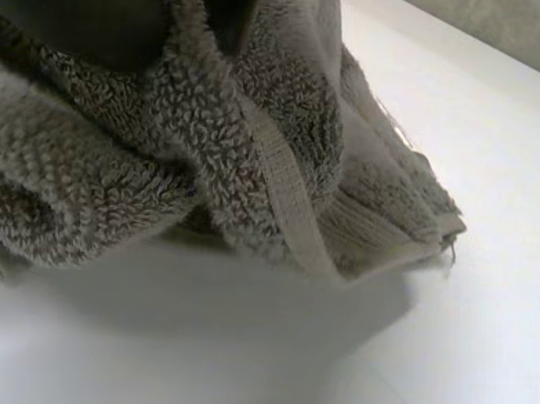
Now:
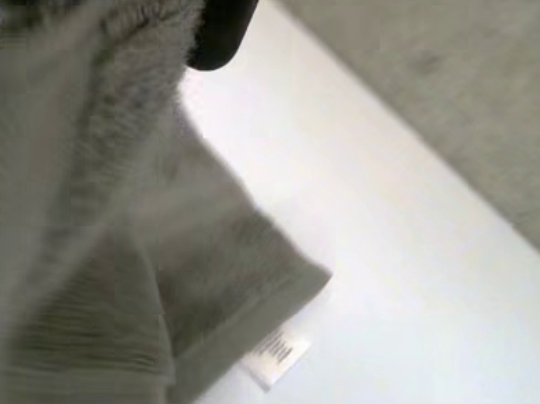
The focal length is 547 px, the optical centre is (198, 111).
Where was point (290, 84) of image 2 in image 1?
[519, 105]
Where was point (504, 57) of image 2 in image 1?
out of view
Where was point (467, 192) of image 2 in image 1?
out of view
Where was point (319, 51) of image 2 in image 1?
[531, 72]
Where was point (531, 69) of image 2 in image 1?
out of view
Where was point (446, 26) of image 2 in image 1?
out of view
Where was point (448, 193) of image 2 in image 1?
out of view
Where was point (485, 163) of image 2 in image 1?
out of view
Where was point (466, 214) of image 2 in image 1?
out of view
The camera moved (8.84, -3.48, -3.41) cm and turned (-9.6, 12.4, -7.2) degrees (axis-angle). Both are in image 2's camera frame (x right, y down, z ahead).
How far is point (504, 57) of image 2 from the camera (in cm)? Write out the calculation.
Same point in image 1: out of view, so can't triangulate
Depth ≈ 58.2 cm
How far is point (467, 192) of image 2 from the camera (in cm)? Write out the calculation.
Same point in image 1: out of view, so can't triangulate
Depth ≈ 59.8 cm
